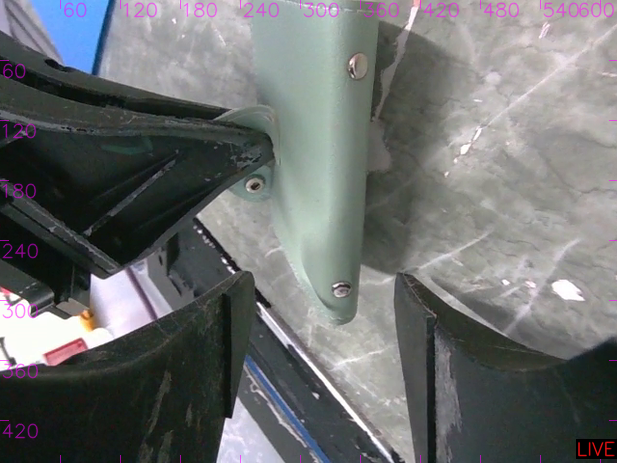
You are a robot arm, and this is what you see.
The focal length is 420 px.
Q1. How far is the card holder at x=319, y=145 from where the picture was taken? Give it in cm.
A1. I'd say 13 centimetres.

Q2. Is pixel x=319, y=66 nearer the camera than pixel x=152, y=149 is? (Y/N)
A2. Y

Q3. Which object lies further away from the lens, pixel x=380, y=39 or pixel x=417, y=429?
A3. Pixel x=380, y=39 sits farther back.

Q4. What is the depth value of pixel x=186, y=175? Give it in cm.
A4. Somewhere near 17 centimetres.

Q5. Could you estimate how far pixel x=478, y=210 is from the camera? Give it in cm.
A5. Its depth is about 13 centimetres.

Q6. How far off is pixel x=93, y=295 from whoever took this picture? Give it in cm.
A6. That's 68 centimetres.

